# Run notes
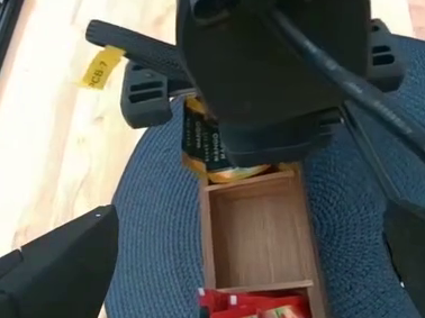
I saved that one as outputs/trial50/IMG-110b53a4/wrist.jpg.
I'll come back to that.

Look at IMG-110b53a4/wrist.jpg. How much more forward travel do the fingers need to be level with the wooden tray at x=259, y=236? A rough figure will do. 0.16 meters
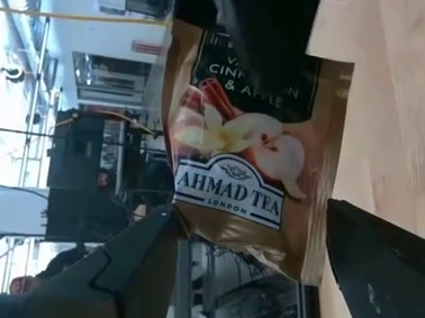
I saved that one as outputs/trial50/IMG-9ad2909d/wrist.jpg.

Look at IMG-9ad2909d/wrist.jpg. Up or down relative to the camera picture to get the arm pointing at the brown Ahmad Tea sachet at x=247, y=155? up
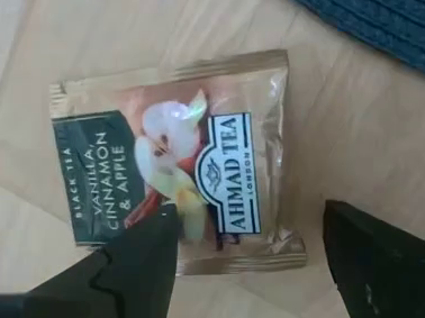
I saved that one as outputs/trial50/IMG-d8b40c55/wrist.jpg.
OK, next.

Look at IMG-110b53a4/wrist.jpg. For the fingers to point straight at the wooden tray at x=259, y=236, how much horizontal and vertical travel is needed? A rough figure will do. right by 0.03 meters / down by 0.11 meters
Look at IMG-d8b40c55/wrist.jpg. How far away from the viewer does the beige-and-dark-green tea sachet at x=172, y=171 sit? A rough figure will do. 0.10 meters
